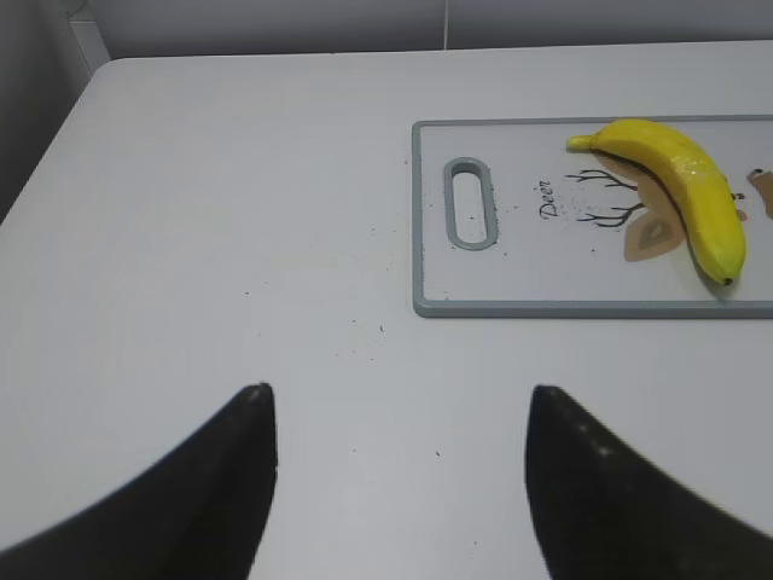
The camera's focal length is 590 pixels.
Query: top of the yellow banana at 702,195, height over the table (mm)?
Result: roughly 38 mm
